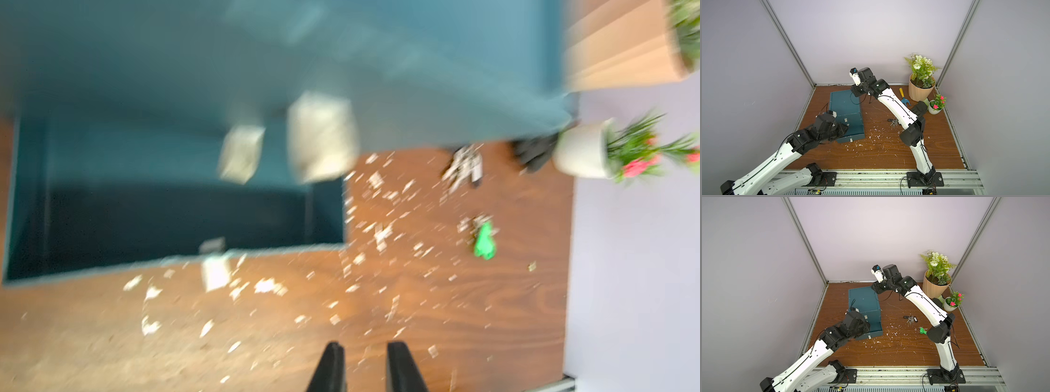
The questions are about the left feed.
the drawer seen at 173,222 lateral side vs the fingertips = left
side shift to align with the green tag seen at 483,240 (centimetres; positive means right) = 18
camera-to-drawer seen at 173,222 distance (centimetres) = 24
